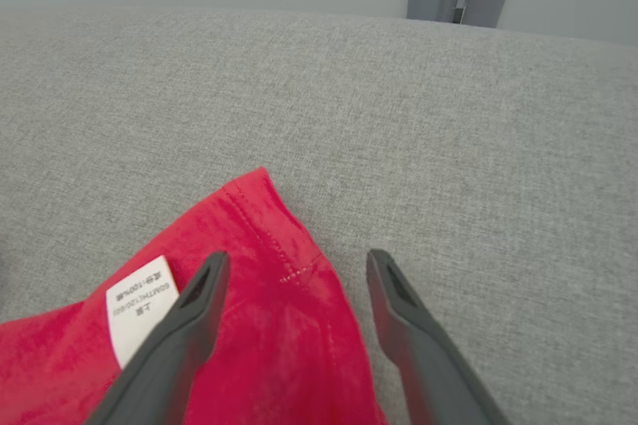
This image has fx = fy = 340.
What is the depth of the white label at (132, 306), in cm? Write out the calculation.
True size ≈ 3.2 cm
Endpoints: (110, 335), (168, 263)
Size in pixels = √((168 - 110)² + (335 - 263)²) = 92 px
Distance from the camera = focal length · true size / size in pixels = 340 · 3.2 / 92 = 11.8 cm
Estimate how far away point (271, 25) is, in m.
0.210
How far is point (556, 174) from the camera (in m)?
0.131
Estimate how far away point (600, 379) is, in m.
0.101
